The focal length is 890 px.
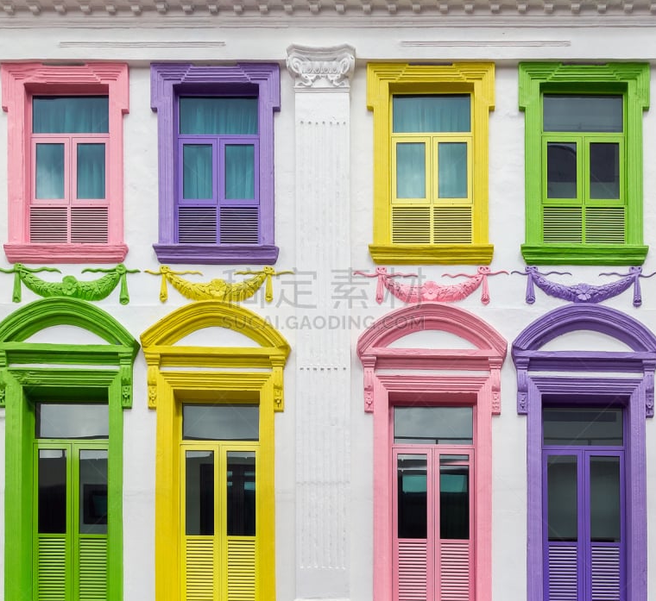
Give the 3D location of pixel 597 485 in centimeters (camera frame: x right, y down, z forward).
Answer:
(325, 223, 1074)

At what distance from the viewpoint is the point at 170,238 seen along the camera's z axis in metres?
10.6

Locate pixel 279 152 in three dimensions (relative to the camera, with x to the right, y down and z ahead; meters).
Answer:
(-0.59, -1.80, 10.78)

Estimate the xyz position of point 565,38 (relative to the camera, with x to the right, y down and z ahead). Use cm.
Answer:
(285, -315, 1071)

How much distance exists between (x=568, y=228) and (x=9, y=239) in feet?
22.1

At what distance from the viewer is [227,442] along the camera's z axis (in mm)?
10806

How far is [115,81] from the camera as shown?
35.4 feet

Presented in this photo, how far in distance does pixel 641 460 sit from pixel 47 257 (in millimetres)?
7422

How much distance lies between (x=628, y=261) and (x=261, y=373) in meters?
4.55

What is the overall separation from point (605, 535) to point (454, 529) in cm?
181

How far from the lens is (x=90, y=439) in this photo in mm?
10874

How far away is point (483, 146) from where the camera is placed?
35.1ft

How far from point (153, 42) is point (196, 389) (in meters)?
4.21

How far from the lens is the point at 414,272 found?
1067cm

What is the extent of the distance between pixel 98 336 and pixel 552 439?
18.4 feet

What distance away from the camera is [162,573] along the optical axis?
33.9ft

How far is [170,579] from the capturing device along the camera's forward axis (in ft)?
34.2

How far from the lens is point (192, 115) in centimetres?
1108
